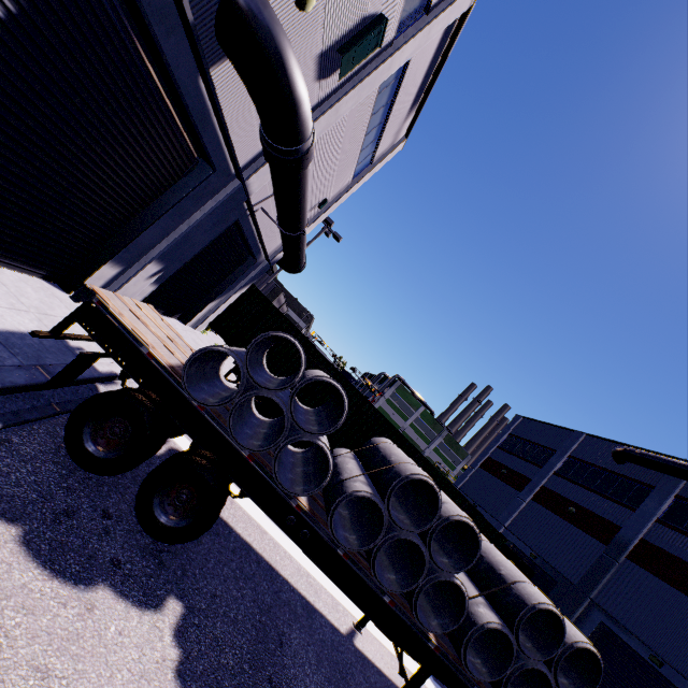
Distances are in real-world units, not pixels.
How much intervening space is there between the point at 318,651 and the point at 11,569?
15.0 ft

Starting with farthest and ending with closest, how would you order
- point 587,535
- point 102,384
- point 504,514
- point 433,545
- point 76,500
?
point 504,514 → point 587,535 → point 102,384 → point 433,545 → point 76,500

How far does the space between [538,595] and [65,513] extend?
263 inches

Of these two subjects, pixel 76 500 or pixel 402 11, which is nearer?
pixel 76 500

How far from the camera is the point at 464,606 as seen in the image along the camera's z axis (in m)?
5.09

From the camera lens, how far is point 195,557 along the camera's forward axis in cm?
487

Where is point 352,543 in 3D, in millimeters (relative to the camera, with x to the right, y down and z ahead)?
(117, 2905, 5012)

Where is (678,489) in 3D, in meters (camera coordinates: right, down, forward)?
(19.33, 8.41, 19.86)

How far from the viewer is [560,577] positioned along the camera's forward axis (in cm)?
2097

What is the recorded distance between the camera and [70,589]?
10.5 feet

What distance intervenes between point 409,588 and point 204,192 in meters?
9.41

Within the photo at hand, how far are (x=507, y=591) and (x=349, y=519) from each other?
2811mm

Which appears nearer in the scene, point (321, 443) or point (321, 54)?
point (321, 443)

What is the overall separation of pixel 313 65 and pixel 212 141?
120 inches

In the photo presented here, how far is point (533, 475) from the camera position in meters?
28.8

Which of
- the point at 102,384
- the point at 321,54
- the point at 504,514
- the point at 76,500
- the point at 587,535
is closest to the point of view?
the point at 76,500

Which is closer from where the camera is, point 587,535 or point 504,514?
point 587,535

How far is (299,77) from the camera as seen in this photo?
19.9 ft

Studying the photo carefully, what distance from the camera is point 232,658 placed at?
13.3ft

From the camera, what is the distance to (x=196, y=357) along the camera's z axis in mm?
4777

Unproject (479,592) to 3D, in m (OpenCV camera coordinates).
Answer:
(2.33, 4.27, 5.90)

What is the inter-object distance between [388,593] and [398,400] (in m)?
74.9

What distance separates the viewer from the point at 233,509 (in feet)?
22.4
